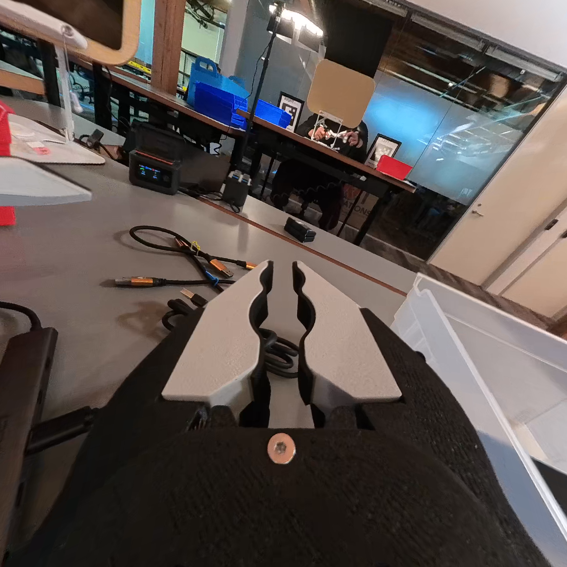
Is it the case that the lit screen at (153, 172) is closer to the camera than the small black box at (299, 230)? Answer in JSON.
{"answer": true}
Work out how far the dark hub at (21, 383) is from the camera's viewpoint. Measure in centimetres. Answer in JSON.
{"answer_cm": 12.3}
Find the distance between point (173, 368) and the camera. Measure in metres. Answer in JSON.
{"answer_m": 0.072}
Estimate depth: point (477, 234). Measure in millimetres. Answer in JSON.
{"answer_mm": 3458}
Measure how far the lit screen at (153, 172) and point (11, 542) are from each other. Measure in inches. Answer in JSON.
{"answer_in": 17.1}
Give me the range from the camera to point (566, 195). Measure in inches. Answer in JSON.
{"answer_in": 119.1}
